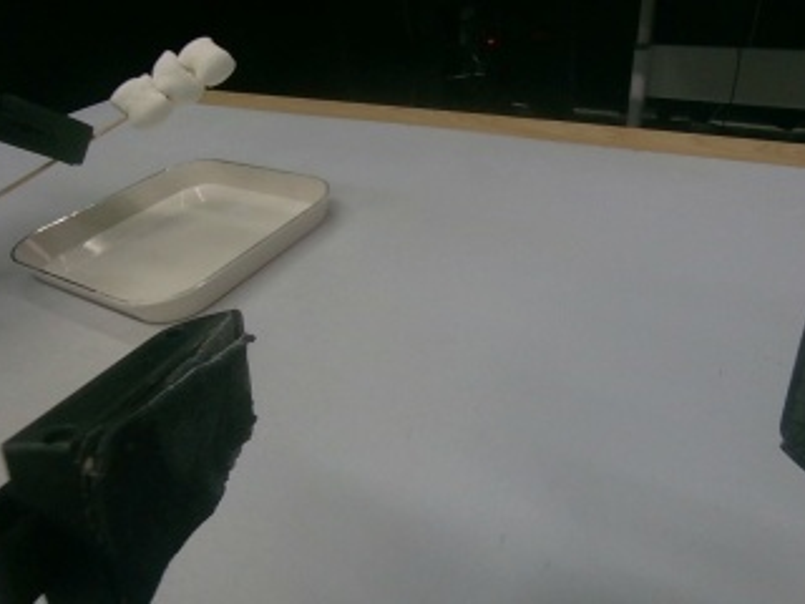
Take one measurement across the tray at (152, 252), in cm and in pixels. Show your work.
Real span ≈ 15.8 cm
Edge pixels: (73, 292), (316, 177)
Span in the image = √((316 − 73)² + (292 − 177)²) = 269 px
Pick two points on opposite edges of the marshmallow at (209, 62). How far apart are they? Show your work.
Real span ≈ 2.6 cm
Edge pixels: (189, 45), (225, 76)
Span in the image = √((225 − 189)² + (76 − 45)²) = 48 px
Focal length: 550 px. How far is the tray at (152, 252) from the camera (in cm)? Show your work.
Depth = focal length × real span ÷ span in the image = 550 × 15.8 ÷ 269 = 32.3 cm
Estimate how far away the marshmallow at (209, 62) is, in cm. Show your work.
Depth = focal length × real span ÷ span in the image = 550 × 2.6 ÷ 48 = 29.8 cm
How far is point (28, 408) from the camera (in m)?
0.245
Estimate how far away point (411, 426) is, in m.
0.222
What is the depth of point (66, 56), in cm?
94.7
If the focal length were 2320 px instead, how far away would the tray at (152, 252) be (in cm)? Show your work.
Depth = focal length × real span ÷ span in the image = 2320 × 15.8 ÷ 269 = 136.3 cm
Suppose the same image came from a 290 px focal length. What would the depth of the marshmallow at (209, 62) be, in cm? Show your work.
Depth = focal length × real span ÷ span in the image = 290 × 2.6 ÷ 48 = 15.7 cm
